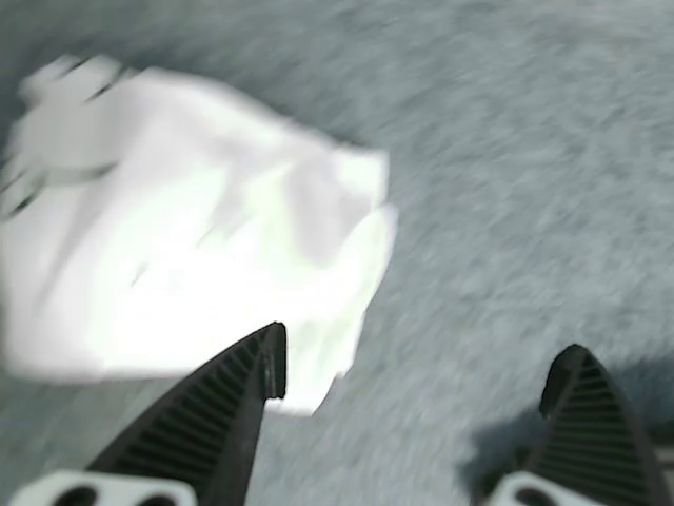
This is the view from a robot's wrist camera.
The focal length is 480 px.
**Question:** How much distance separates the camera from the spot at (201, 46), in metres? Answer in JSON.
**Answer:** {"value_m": 0.229}

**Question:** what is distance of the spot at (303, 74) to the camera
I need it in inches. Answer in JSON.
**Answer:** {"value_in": 9.2}

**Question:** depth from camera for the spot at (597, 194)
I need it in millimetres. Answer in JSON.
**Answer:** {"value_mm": 250}

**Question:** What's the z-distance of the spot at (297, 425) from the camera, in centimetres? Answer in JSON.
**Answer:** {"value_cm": 25.6}

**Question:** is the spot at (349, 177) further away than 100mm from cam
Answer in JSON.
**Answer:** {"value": true}

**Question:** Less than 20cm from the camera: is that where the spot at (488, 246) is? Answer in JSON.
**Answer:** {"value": false}

